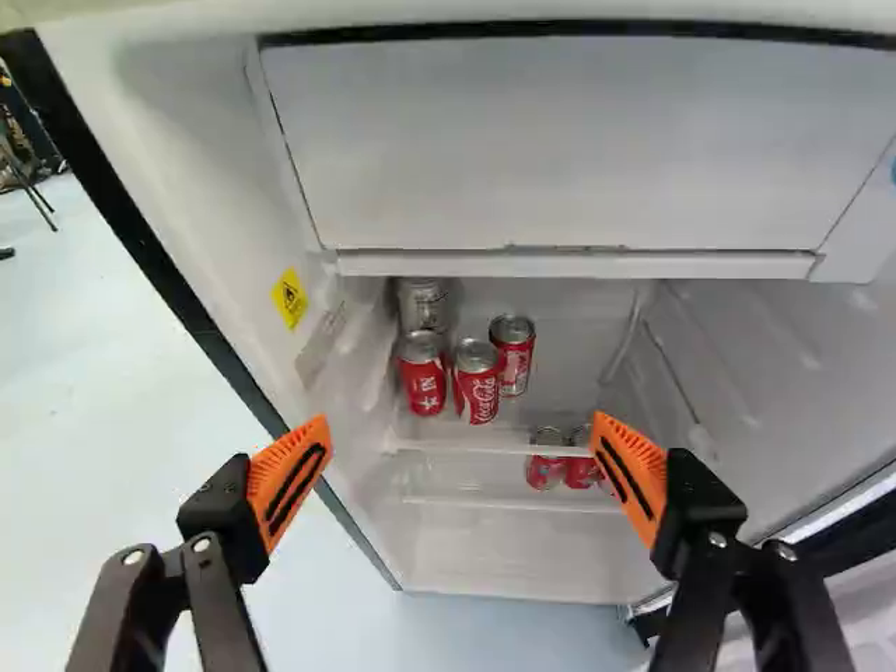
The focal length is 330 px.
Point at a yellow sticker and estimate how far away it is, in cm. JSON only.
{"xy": [290, 298], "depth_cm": 22.0}
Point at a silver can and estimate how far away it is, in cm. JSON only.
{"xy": [423, 305], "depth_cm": 40.3}
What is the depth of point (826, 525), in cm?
25.9
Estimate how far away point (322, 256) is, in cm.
24.7
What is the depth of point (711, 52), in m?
0.145
